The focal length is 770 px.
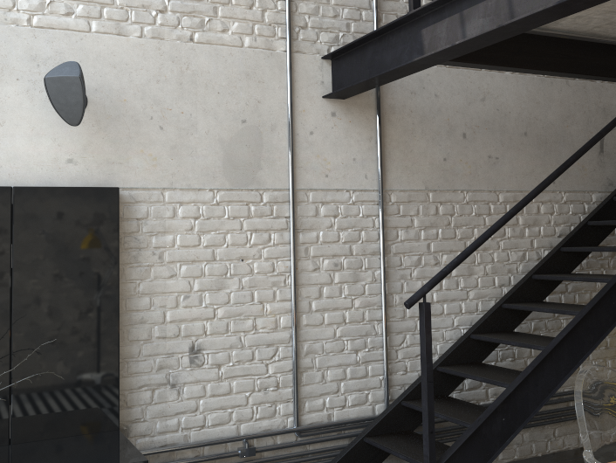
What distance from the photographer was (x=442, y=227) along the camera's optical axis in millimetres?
4782

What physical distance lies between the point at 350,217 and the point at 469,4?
1.62m

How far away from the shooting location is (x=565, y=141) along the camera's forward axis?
17.1ft

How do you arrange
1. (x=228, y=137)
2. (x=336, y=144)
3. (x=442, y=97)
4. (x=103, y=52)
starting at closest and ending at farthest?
(x=103, y=52) < (x=228, y=137) < (x=336, y=144) < (x=442, y=97)

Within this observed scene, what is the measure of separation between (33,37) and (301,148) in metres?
1.50

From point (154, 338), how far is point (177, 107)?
3.93 feet

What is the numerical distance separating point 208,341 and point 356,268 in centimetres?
95

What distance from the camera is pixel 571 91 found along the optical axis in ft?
17.2

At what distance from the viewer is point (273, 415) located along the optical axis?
4.30 metres

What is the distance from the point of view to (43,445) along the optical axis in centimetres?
364

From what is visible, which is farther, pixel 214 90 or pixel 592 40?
pixel 214 90

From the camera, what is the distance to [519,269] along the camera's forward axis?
502cm

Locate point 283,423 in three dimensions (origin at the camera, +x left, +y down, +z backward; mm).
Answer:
(131, 1040, -4316)

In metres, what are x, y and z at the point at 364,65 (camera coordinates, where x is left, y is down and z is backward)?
(-0.30, -0.89, -4.11)

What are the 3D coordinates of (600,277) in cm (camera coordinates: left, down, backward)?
(-166, 26, -431)

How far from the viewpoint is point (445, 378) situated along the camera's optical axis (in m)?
4.49

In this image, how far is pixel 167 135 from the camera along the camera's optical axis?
4.07 meters

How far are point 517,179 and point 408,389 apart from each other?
1593 mm

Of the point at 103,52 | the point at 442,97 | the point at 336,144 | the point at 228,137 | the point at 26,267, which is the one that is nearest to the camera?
the point at 26,267

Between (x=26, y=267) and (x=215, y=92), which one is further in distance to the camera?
(x=215, y=92)

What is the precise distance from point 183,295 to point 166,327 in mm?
180

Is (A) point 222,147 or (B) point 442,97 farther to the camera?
(B) point 442,97

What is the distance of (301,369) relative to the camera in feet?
14.3
